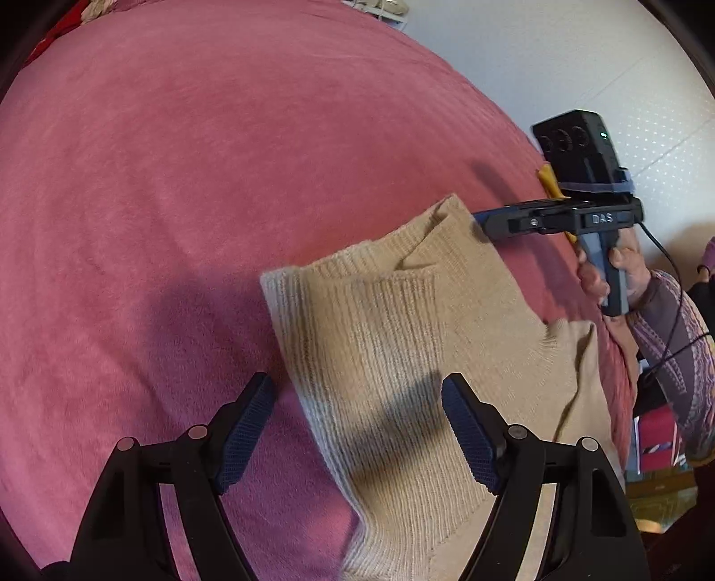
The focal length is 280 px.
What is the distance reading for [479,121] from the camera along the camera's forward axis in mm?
315

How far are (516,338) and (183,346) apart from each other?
0.198 meters

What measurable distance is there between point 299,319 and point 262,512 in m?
0.085

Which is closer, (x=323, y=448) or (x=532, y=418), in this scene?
(x=323, y=448)

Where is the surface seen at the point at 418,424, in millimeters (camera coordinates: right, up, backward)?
(29, -58, -116)

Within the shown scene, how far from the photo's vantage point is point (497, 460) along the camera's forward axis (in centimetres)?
6.2

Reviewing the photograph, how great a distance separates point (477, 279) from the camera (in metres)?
0.164

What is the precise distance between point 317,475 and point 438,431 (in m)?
0.062

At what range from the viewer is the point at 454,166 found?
22.0 centimetres

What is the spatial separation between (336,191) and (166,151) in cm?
10.9

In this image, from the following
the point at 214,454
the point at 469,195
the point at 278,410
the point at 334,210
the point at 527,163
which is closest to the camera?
the point at 214,454

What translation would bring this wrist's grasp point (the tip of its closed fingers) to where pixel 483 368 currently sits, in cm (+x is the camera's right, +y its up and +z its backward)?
(7.6, -0.6, -1.7)

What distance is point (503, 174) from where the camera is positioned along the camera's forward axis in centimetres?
26.8

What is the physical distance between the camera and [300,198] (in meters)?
0.138

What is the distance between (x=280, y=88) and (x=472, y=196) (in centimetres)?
18.9

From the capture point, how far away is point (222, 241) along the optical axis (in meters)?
0.113

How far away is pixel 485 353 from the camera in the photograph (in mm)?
151

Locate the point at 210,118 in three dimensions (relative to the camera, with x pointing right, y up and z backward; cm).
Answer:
(-9.8, 12.2, -13.2)

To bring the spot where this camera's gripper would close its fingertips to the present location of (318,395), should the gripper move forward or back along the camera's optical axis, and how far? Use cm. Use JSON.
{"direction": "back", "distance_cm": 2.6}

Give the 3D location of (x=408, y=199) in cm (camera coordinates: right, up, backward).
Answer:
(3.4, 6.8, -17.2)

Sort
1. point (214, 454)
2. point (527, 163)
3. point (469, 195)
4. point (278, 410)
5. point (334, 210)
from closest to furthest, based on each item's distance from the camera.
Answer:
point (214, 454) < point (278, 410) < point (334, 210) < point (469, 195) < point (527, 163)

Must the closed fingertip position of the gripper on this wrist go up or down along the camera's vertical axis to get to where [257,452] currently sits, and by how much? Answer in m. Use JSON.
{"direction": "down", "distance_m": 0.026}

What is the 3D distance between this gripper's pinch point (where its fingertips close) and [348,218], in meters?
0.082

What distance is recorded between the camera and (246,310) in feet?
0.354

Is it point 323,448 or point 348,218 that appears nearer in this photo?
point 323,448

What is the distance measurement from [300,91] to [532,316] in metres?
0.264

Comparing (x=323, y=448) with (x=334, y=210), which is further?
(x=334, y=210)
